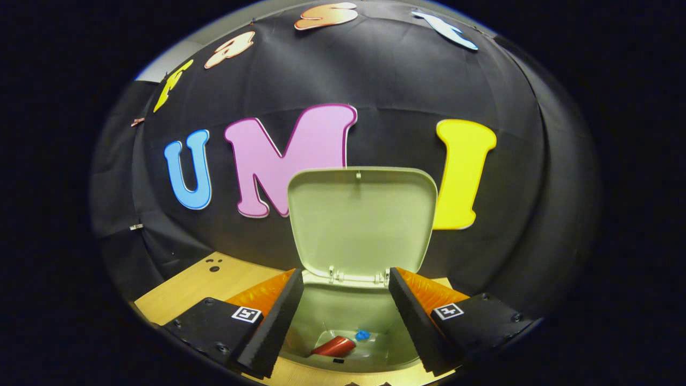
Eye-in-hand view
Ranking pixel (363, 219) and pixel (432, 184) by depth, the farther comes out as pixel (363, 219).
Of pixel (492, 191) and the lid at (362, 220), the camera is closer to the lid at (362, 220).
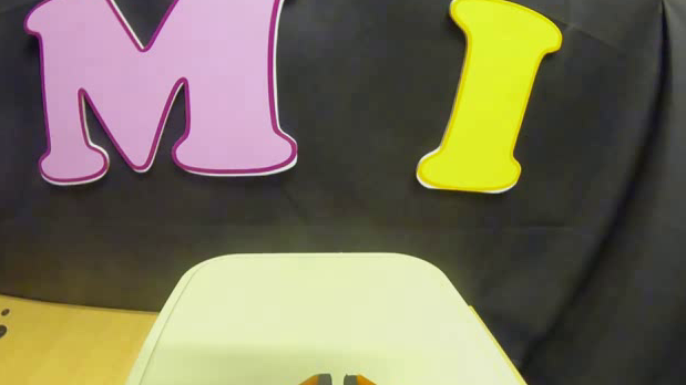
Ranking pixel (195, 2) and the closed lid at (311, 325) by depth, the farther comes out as pixel (195, 2).
